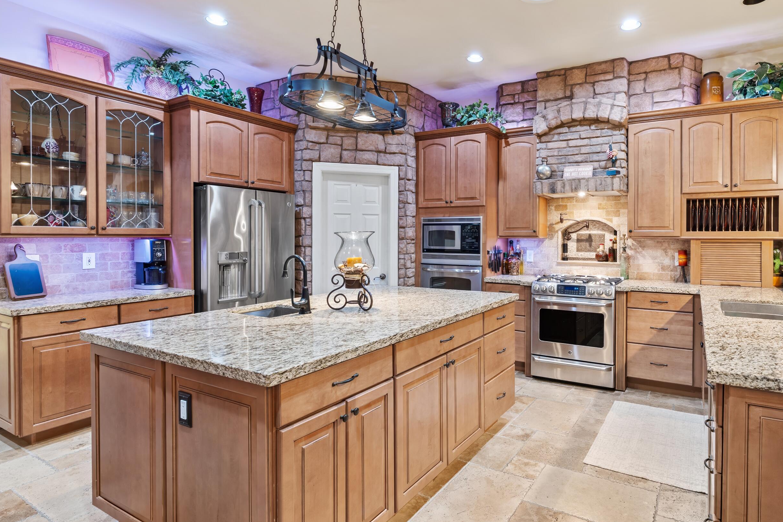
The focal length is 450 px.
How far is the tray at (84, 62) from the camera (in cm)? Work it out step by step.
Endpoints: (46, 35), (113, 84)
Real size ≈ 60.0 cm
Size in pixels = √((113 - 46)² + (84 - 35)²) = 83 px
Depth = focal length × real size / size in pixels = 450 × 60.0 / 83 = 325.3 cm
